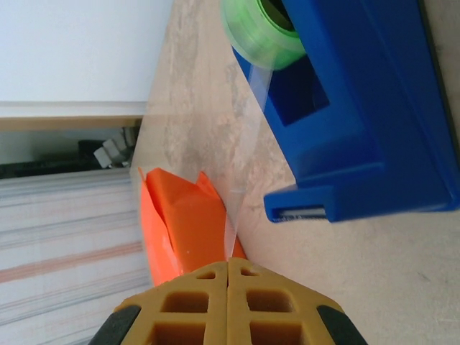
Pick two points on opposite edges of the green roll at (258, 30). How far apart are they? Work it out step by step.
True size ~ 2.3 cm
Endpoints: (233, 47), (282, 15)
Size in pixels = sqrt((282 - 233)**2 + (47 - 15)**2) = 59 px
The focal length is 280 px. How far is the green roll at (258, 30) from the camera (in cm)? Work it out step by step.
Distance = focal length * true size / size in pixels = 280 * 2.3 / 59 = 10.9 cm
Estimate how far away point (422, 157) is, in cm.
10.6
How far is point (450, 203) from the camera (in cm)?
11.1
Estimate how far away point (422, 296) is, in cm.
13.7
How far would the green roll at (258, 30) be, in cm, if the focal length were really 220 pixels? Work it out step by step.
Distance = focal length * true size / size in pixels = 220 * 2.3 / 59 = 8.6 cm
